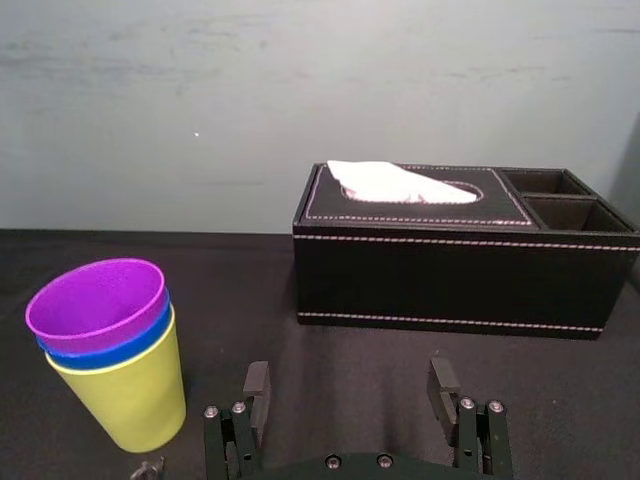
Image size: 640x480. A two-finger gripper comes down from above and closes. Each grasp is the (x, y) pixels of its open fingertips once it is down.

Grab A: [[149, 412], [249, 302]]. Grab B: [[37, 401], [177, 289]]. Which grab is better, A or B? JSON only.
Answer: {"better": "B", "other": "misses"}

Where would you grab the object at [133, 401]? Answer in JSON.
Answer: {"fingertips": [[24, 373], [190, 303]]}

